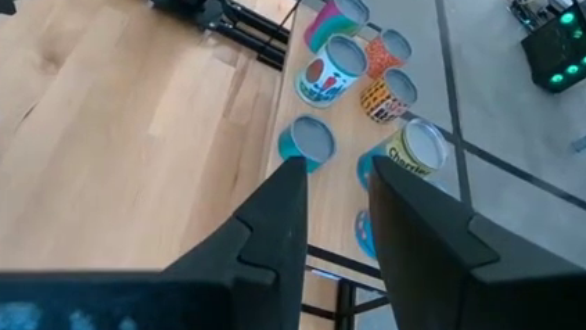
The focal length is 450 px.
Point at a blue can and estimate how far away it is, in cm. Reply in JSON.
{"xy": [306, 140], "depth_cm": 53.1}
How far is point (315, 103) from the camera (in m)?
0.611
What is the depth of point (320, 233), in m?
0.511
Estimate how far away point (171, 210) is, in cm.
59.1
